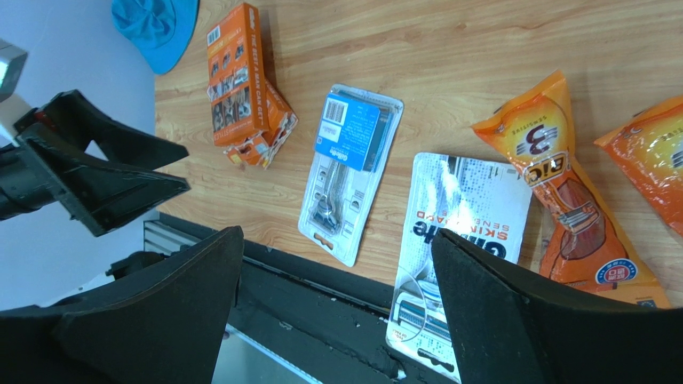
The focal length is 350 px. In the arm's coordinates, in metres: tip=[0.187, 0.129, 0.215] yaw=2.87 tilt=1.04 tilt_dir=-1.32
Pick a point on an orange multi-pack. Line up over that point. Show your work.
Orange multi-pack: at (236, 91)
Where the gripper would land: (479, 205)
Error right in the image ≈ -0.309 m
Error up in the image ≈ 0.142 m
Image right, in the arm's axes = (cos(yaw), sin(yaw)) = (cos(2.87), sin(2.87)) = (-0.963, 0.268)
Image up, in the arm's axes = (-sin(yaw), cos(yaw)) = (-0.268, -0.963)
Move = error right * image right + error up * image up = -0.309 * (-0.963, 0.268) + 0.142 * (-0.268, -0.963) = (0.260, -0.220) m
New position = tip + move = (0.187, 0.129) + (0.260, -0.220) = (0.447, -0.091) m
Distance to move = sqrt(0.260^2 + (-0.220)^2) = 0.341 m
Lined up before moving (within 0.02 m)? 0.341 >= 0.02, so no
